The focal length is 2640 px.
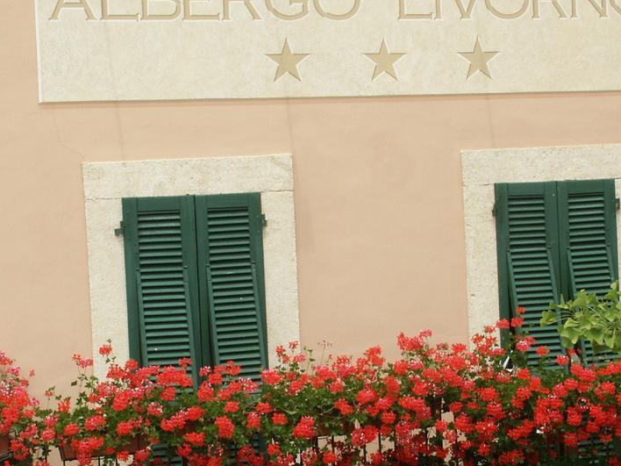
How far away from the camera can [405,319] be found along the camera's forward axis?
1629 cm

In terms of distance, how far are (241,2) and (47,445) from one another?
3.30 meters

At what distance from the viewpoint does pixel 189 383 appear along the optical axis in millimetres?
14051

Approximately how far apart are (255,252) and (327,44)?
1.34 meters

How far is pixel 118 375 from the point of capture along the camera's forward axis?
14.1 meters

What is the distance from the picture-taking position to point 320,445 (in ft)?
52.2

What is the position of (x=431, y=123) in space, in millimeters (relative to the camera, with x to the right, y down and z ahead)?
(752, -679, 16359)

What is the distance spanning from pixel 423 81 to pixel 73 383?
311cm

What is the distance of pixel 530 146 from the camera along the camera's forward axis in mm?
16652

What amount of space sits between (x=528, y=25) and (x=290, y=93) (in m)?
1.74

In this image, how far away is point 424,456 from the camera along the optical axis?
14839 millimetres

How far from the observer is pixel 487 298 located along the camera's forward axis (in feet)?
54.2

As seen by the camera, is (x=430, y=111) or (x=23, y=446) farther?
(x=430, y=111)

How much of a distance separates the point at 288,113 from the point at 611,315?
7.17 meters

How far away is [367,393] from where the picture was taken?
1409 centimetres

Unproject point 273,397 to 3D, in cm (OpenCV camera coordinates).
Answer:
(-20, 88, 1421)

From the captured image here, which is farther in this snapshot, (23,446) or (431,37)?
(431,37)

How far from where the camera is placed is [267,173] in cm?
1577

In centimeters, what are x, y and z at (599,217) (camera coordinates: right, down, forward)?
(185, -10, 1690)

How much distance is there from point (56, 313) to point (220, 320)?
1020 mm
